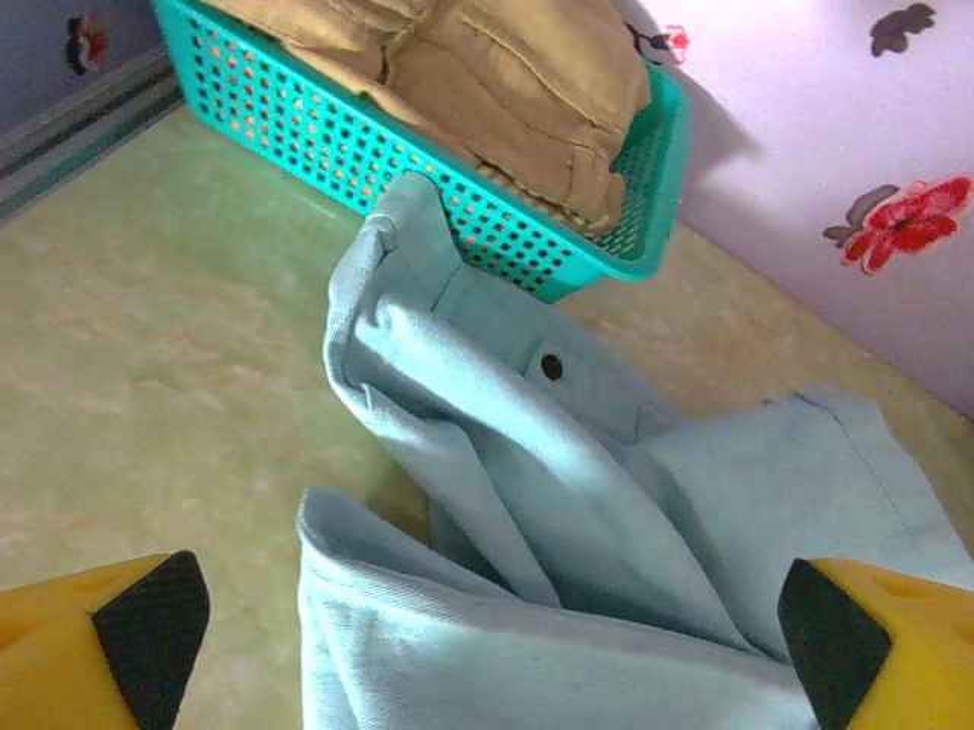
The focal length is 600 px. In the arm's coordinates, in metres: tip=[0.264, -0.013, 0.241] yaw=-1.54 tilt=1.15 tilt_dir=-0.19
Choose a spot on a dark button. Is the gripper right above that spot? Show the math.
Dark button: at (551, 367)
Going straight down, the gripper lands at: (273, 681)
Gap right in the picture ≈ 0.142 m
Gap up in the picture ≈ 0.201 m
Picture right, in the arm's axes = (cos(yaw), sin(yaw)) = (cos(-1.54), sin(-1.54)) = (0.031, -1.000)
Picture up, in the arm's axes = (-sin(yaw), cos(yaw)) = (1.000, 0.031)
Move = gap right × picture right + gap up × picture up = 0.142 × (0.031, -1.000) + 0.201 × (1.000, 0.031) = (0.205, -0.136) m
New position = tip + move = (0.264, -0.013) + (0.205, -0.136) = (0.469, -0.149) m
Length of the move = √(0.205² + (-0.136)²) = 0.246 m
Lined up (within 0.02 m)? 0.246 ≥ 0.02, so no
